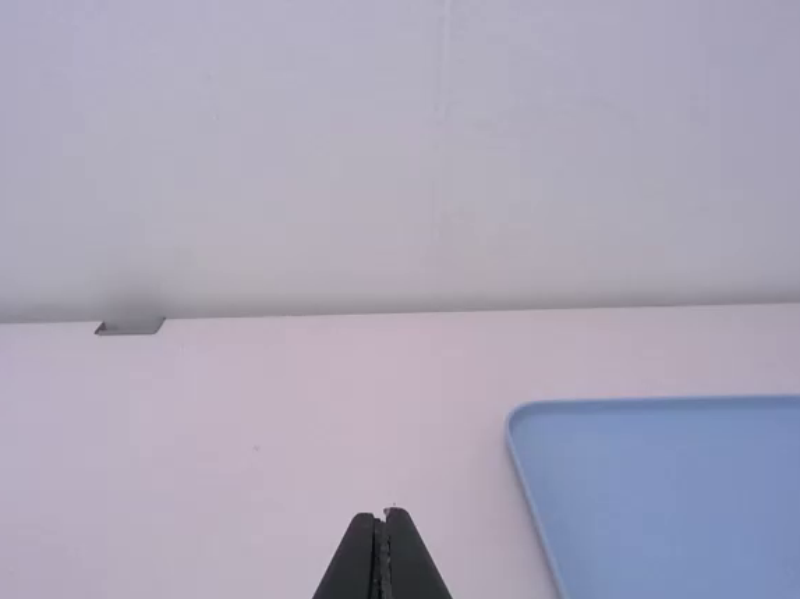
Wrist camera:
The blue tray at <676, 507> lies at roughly 0.347m from the camera.
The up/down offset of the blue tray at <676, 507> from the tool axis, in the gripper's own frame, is 0.175m down.
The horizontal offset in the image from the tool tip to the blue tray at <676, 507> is 0.191m right.
